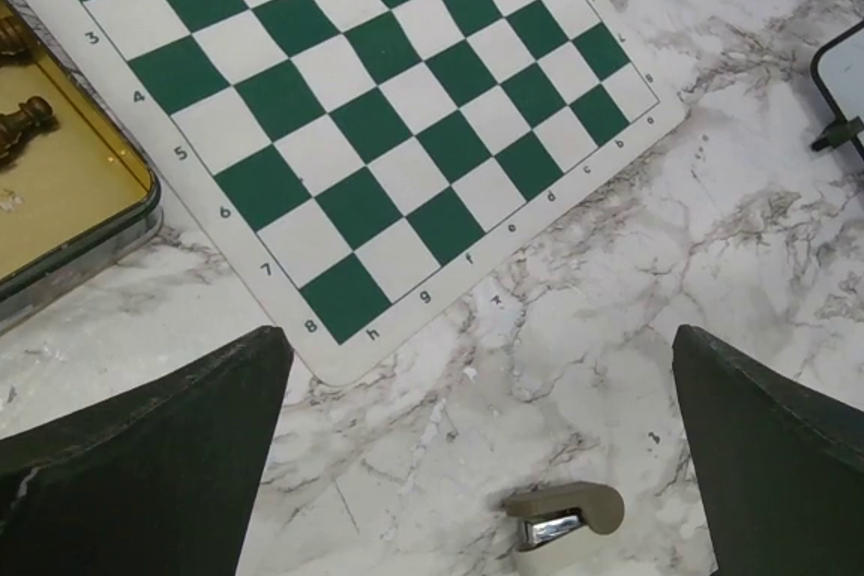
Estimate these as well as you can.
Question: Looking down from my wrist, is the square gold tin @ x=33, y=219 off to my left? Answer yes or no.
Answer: Yes.

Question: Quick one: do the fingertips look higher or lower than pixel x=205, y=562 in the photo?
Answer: Higher.

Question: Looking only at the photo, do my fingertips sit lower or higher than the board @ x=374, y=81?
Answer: Lower.

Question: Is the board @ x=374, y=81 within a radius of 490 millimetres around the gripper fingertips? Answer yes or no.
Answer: Yes.

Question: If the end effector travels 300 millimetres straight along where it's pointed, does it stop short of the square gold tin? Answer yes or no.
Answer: No.

